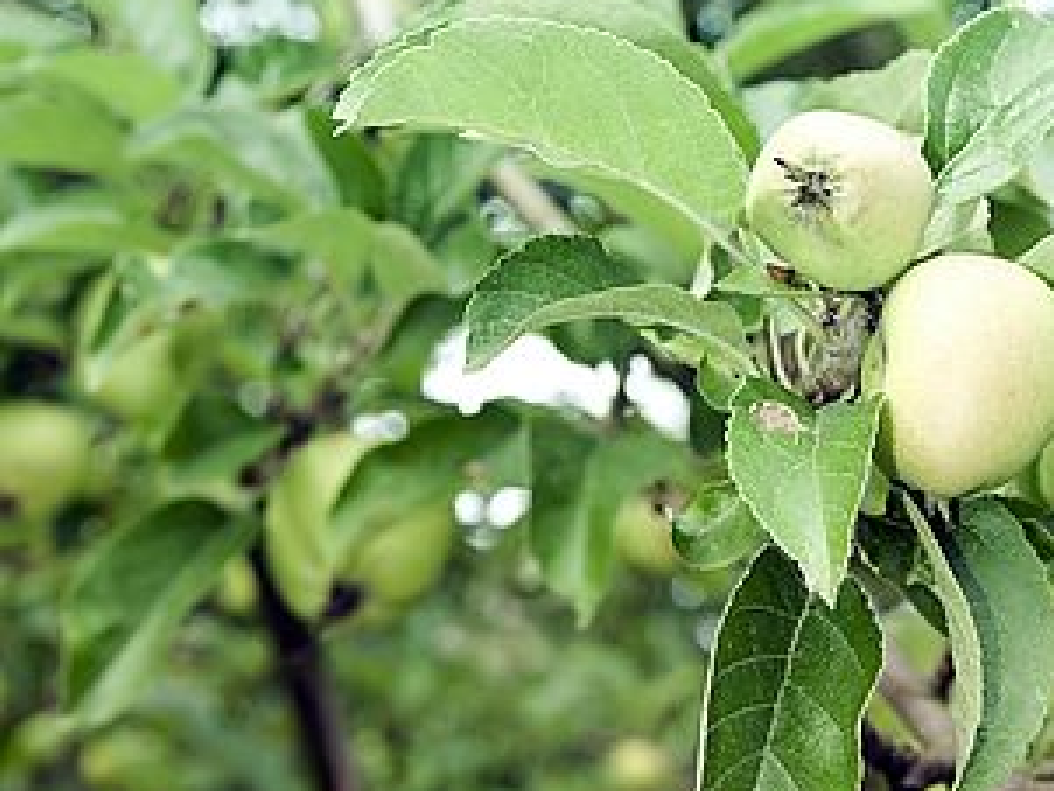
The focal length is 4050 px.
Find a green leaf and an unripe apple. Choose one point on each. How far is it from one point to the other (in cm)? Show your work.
Green leaf: at (775, 761), depth ≈ 84.3 cm
Unripe apple: at (971, 372), depth ≈ 80.9 cm
Gap in the image plane ≈ 9.0 cm
Depth gap = 84.3 − 80.9 = 3.4 cm
Total distance = √(gap in the image plane² + depth gap²) = √(9.0² + 3.4²) = 9.6 cm
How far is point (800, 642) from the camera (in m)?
0.849
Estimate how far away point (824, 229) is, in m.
0.822
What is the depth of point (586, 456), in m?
1.113
